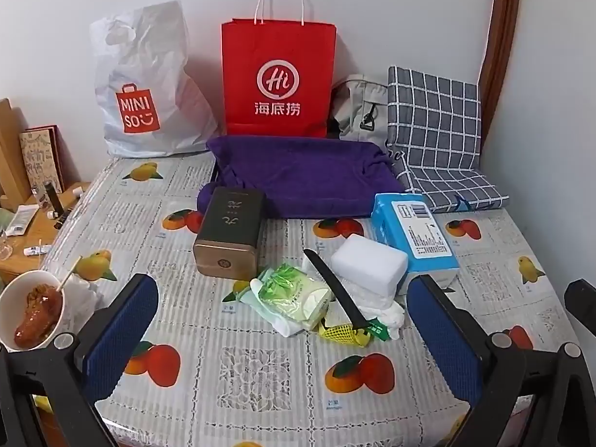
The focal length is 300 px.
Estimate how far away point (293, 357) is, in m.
0.31
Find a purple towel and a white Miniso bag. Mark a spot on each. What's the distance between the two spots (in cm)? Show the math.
Purple towel: at (308, 177), depth ≈ 58.0 cm
White Miniso bag: at (157, 111), depth ≈ 51.7 cm
Offset in the image plane ≈ 31.3 cm
Depth offset = 58.0 − 51.7 = 6.3 cm
Total distance = √(offset in the image plane² + depth offset²) = √(31.3² + 6.3²) = 31.9 cm
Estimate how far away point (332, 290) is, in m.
0.33
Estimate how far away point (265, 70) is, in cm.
56.8
